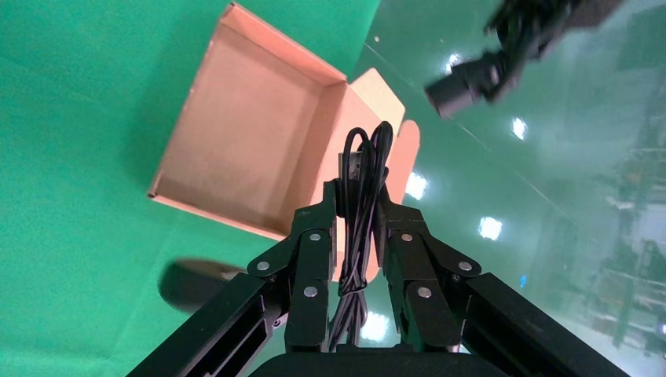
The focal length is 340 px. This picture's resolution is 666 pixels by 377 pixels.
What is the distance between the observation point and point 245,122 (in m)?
0.425

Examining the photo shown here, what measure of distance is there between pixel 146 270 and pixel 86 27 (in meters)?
0.259

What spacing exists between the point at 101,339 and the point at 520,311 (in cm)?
42.5

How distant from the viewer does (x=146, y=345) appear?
386 mm

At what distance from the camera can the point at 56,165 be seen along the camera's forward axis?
332mm

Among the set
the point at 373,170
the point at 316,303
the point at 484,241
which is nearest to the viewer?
the point at 316,303

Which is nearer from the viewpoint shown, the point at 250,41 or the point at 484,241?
the point at 250,41

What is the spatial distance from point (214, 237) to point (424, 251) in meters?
0.363

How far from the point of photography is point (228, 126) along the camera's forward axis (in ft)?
1.357

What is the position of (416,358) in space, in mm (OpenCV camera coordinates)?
(16, 32, 66)

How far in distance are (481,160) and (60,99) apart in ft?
2.254

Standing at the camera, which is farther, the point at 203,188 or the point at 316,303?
the point at 203,188

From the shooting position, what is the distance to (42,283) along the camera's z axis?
332 millimetres

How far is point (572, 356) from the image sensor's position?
0.071 m

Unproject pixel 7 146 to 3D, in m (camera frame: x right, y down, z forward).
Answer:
(-0.301, -0.042, 0.312)

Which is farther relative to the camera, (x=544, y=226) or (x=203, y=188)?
(x=544, y=226)

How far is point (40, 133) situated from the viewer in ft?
1.065

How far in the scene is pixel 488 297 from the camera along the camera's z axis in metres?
0.088

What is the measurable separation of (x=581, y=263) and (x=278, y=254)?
3.916 ft

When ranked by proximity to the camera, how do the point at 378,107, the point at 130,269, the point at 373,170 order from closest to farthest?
the point at 373,170 → the point at 130,269 → the point at 378,107

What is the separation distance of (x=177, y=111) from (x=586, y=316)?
126.1cm

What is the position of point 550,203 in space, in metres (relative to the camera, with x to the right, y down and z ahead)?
(0.562, 0.028, 0.886)

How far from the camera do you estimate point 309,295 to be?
86 mm
